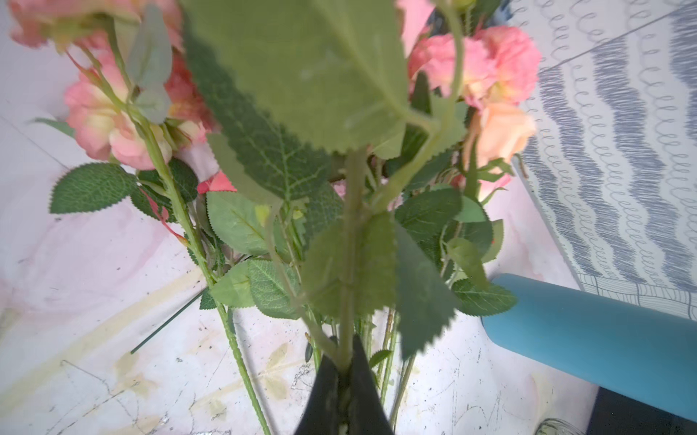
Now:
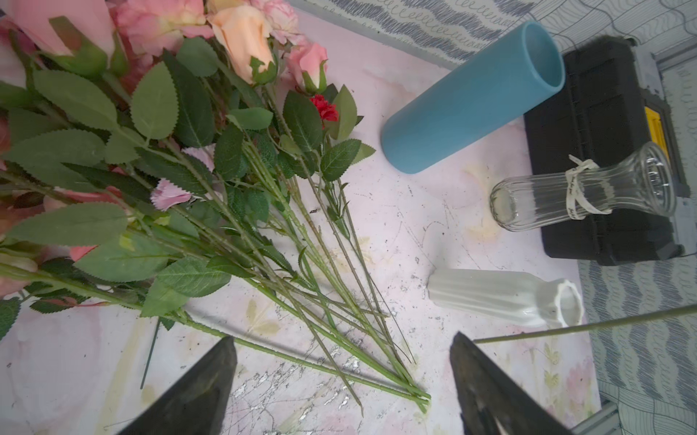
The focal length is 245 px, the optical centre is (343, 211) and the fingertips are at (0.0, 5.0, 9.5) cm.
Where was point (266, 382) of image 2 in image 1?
out of view
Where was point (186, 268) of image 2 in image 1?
[278, 276]
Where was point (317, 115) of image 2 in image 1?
[489, 239]
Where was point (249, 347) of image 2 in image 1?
[247, 392]
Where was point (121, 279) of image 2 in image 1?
[219, 233]
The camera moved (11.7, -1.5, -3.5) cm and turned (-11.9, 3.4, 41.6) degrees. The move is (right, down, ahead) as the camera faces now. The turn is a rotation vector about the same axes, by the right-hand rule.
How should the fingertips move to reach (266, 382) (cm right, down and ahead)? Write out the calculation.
In image 1: out of view, so can't triangulate
Estimated depth: about 28.5 cm
Right of the camera: about -9.0 cm
Down from the camera: about 18.8 cm
From the fingertips = (right, down, depth) - fingertips = (-9.0, 18.8, 28.5) - (0.0, 5.0, 9.5) = (-9.0, 13.8, 19.0) cm
Would closing now pinch that exact spot? no
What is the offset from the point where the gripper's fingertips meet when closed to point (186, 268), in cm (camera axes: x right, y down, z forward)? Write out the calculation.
In image 1: (278, 276)
Lens distortion: small
With the camera's turn undone = (278, 276) rotated by (11.9, -3.4, -41.6) degrees = (307, 259)
Shift in x = 307 - 186 = 121 px
Pixels from centre = 307 - 343 = -36 px
Depth = (focal length * move right - pixels from centre * move ahead) / shift = (245 * 11.7 - (-36) * (-3.5)) / 121 = (2866.5 - 126) / 121 = 2740.5 / 121 = 22.6 cm
Right of the camera: about -14.5 cm
Down from the camera: about 5.0 cm
From the fingertips = (right, down, depth) - fingertips = (-14.5, 5.0, 22.6) - (0.0, 5.0, 9.5) = (-14.5, 0.0, 13.1) cm
Would closing now pinch that exact spot? no
